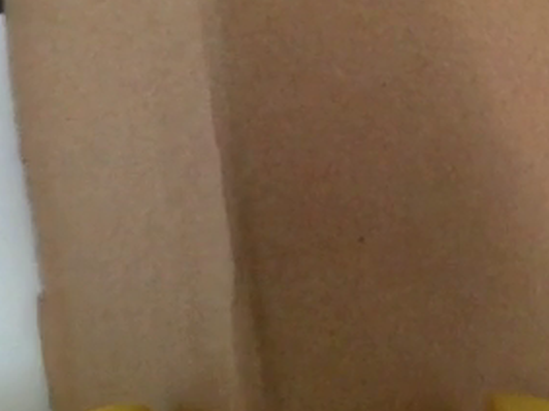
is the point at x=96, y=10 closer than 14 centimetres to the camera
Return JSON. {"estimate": true}
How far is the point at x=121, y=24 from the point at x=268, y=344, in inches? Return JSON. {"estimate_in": 1.7}
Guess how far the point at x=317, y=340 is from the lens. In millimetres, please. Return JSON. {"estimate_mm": 89}
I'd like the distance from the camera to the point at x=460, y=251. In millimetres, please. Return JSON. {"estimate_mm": 106}
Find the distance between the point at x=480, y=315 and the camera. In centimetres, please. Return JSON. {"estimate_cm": 10.6}
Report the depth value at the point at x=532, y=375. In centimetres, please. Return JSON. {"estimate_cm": 11.1}
